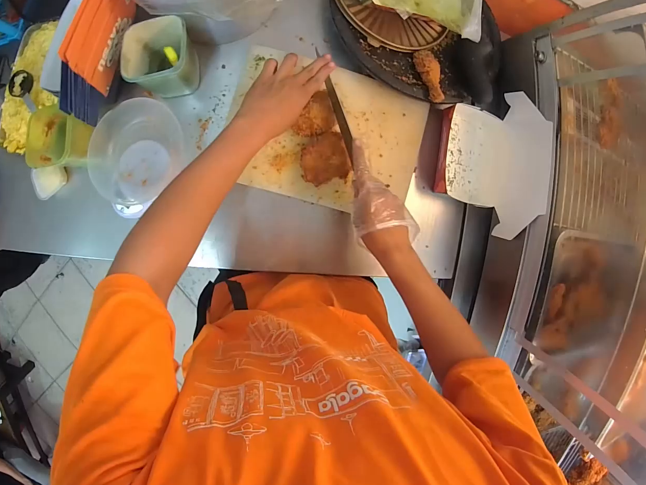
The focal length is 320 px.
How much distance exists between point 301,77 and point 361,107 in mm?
137

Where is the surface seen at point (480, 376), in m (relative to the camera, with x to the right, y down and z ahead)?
(0.194, 0.162, 0.334)

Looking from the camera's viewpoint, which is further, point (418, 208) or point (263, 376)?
point (418, 208)

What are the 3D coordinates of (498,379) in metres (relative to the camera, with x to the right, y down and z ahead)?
(0.221, 0.169, 0.333)

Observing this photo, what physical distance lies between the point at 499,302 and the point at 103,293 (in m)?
0.630

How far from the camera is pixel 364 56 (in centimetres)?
47.5

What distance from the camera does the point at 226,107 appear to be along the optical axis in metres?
0.504

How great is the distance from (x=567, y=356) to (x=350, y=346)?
1.529 ft

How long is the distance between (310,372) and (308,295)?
0.204 metres

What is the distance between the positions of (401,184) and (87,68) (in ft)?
1.797

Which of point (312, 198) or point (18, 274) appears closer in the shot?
point (312, 198)

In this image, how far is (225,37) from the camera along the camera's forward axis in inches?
18.69

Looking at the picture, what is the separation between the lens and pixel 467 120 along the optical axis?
577mm

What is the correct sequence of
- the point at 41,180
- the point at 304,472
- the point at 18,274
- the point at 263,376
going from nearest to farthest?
the point at 304,472, the point at 263,376, the point at 41,180, the point at 18,274

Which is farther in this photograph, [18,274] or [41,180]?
[18,274]

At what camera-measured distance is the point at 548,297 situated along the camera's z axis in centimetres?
45.2

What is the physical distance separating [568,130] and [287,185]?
0.525 metres

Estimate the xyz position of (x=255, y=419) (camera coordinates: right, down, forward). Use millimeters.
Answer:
(-53, 143, 227)

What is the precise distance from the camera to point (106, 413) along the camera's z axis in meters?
0.171

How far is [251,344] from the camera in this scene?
0.394 meters

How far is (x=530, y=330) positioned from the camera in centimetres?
47.2

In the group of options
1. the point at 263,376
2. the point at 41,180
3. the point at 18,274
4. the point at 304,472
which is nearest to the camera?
the point at 304,472

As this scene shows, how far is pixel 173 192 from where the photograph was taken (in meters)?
0.321
